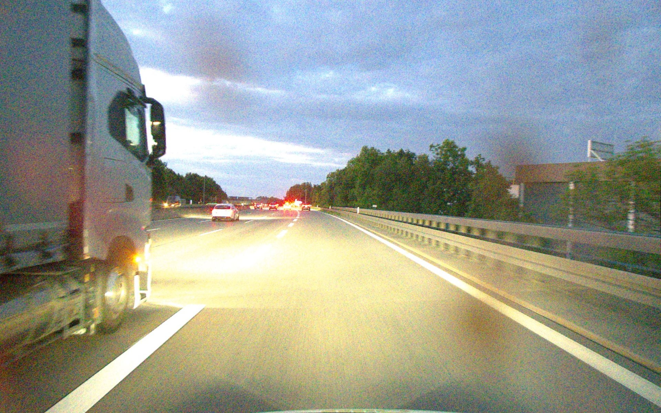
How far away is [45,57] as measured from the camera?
472cm

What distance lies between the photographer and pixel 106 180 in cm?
601

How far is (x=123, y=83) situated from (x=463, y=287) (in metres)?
6.99

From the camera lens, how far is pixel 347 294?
376 inches

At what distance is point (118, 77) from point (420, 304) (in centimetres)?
534

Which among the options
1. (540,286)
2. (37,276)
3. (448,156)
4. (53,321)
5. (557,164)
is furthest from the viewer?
(448,156)

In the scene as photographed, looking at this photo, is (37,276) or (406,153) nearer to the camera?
(37,276)

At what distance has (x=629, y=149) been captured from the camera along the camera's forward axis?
35732 millimetres

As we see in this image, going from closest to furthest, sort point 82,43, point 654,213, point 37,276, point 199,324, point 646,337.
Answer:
point 37,276 → point 82,43 → point 646,337 → point 199,324 → point 654,213

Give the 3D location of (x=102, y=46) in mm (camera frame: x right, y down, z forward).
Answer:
(-2566, -1648, 6121)

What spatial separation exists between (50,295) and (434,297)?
6.21 meters

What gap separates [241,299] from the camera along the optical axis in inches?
353

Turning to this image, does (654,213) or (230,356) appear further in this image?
(654,213)

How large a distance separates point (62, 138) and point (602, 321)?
6.47 metres

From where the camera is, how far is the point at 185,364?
5269 millimetres

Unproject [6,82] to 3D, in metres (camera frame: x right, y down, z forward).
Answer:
(-2.63, -0.92, 4.43)

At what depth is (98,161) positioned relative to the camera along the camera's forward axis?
5.79 m

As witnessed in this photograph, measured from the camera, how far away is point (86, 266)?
585 centimetres

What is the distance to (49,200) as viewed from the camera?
472 centimetres

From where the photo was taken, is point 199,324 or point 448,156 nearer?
point 199,324

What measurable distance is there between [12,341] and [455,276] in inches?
368

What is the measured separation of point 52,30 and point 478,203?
2410 inches

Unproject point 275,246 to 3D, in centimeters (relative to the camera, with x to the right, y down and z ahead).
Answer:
(-217, 149, 2000)
